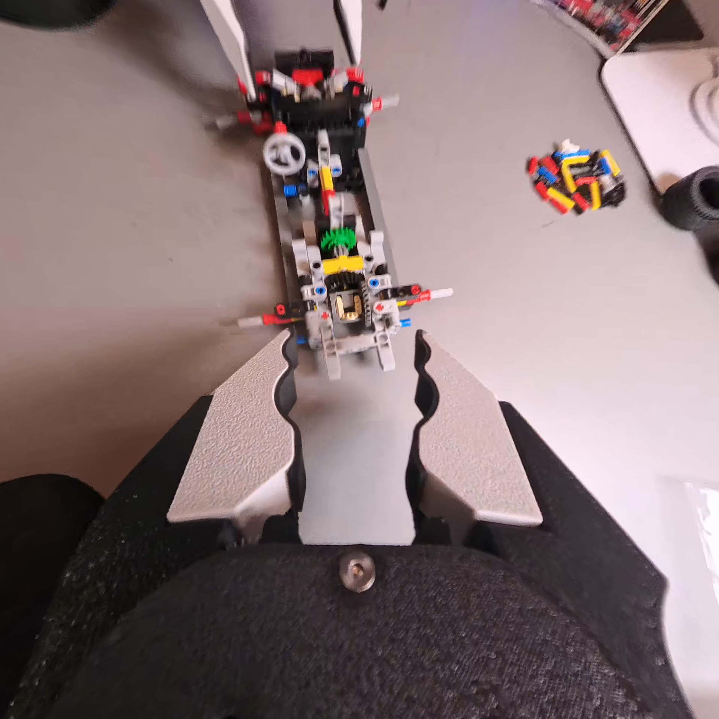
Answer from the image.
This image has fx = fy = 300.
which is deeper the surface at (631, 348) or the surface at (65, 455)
surface at (631, 348)

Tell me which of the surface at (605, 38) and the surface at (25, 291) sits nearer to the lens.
surface at (25, 291)

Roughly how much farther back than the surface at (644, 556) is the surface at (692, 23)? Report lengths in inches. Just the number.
5.2

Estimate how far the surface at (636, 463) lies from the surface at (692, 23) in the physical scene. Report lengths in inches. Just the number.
18.1

